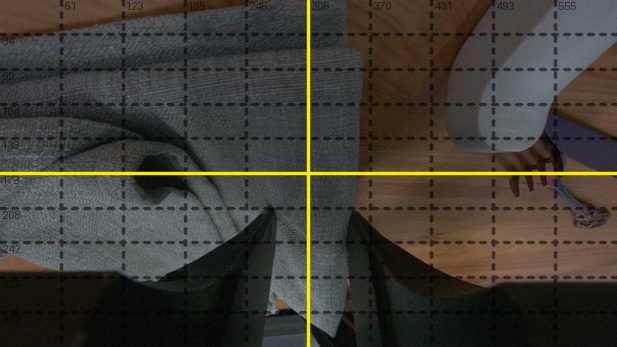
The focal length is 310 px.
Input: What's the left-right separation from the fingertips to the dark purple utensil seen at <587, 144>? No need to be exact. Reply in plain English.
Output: Estimate: 5 in to the right.
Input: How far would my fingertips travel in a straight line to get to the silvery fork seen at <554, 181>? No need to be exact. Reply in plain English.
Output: Looks like 6 in.
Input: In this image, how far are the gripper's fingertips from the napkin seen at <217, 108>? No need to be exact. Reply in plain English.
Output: About 3 in.
